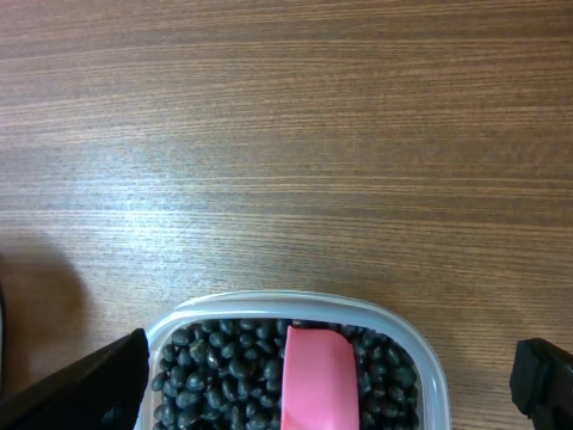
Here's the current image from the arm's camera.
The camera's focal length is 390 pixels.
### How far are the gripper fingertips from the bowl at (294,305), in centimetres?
approx. 10 centimetres

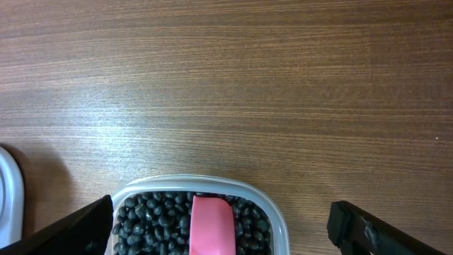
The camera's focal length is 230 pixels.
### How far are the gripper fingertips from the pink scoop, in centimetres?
approx. 10 centimetres

